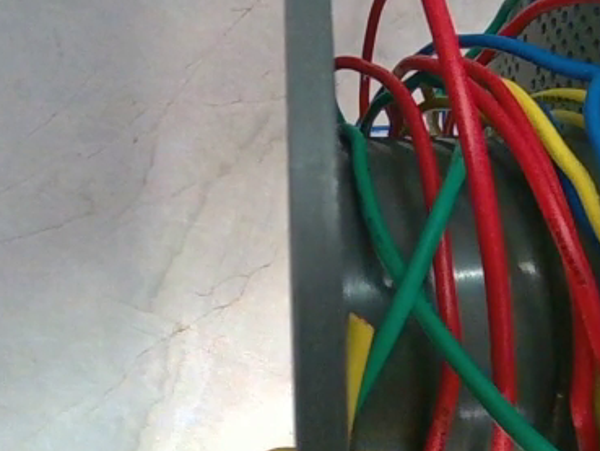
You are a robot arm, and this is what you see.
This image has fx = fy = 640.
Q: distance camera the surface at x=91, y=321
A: I'd estimate 11.6 inches.
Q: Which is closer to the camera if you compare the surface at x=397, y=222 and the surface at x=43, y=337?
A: the surface at x=397, y=222
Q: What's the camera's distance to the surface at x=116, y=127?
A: Somewhere near 11.2 inches.
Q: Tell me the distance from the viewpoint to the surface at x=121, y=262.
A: Somewhere near 11.5 inches.
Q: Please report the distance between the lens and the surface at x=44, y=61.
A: 11.0 inches from the camera.
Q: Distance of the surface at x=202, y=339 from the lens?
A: I'd say 11.9 inches.
